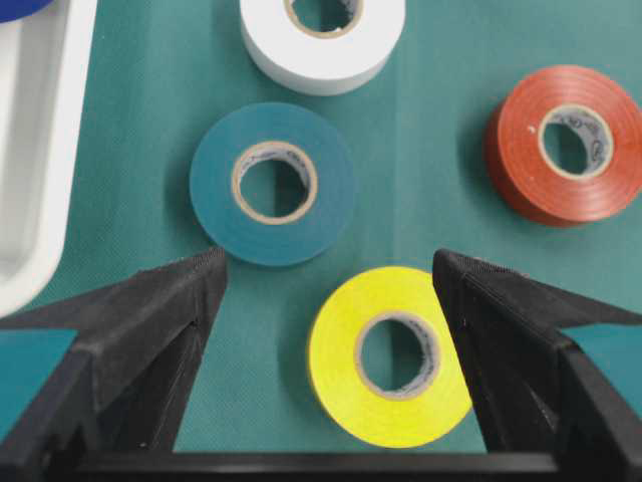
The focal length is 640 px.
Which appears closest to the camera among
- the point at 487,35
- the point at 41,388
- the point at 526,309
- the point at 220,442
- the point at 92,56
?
the point at 41,388

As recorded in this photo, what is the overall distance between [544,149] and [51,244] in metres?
0.227

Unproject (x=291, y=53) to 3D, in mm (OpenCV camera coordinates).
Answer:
(-9, -81, 284)

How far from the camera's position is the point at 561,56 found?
0.321m

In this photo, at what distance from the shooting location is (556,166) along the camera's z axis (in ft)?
1.014

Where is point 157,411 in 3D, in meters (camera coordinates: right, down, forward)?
(-0.031, 0.035, 0.128)

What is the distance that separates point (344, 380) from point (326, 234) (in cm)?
6.1

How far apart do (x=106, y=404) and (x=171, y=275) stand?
0.041 metres

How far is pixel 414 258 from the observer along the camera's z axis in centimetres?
29.3

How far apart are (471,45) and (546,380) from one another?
25.0 centimetres

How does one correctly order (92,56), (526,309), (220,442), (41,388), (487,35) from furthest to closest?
(487,35)
(92,56)
(220,442)
(526,309)
(41,388)

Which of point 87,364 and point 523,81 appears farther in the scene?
point 523,81

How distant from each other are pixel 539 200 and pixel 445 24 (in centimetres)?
10.1

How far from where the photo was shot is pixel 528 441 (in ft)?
0.397

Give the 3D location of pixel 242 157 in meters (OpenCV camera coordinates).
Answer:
(-0.029, -0.034, 0.274)

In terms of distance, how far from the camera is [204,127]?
29.2 centimetres

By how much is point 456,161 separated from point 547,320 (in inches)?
8.16

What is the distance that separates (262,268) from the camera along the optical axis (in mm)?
283

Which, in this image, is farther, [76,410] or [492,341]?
[492,341]

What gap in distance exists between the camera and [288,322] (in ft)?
0.919

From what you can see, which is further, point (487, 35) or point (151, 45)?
point (487, 35)

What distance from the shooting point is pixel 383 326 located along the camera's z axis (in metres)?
0.285

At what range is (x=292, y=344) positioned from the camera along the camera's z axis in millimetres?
279
